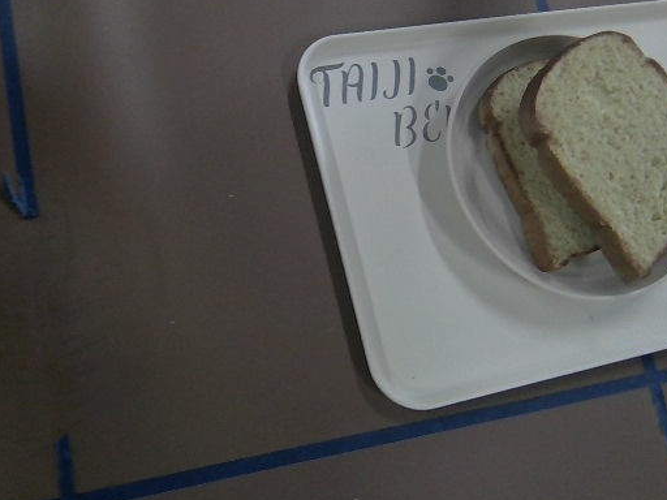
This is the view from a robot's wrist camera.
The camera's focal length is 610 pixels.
lens-to-spot at (271, 367) distance: 39.5 centimetres
dist the spot at (533, 102) to the spot at (149, 443): 32.7 centimetres
straight-line distance the spot at (163, 374) to the spot at (300, 439): 9.7 centimetres
